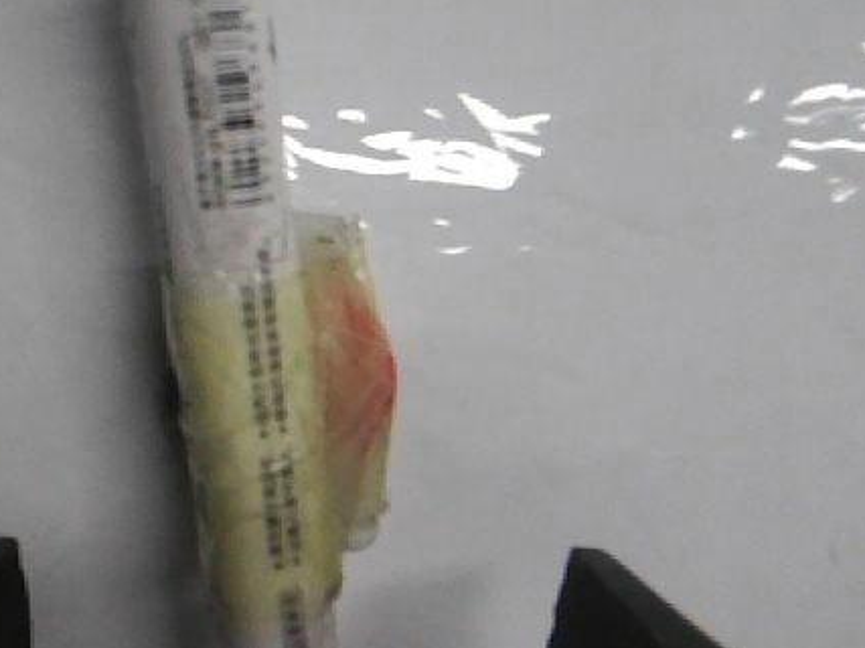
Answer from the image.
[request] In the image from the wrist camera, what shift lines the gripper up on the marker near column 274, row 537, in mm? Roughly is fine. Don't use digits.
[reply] Left by two millimetres and up by six millimetres
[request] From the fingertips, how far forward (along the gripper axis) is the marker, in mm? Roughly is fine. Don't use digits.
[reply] Seven millimetres
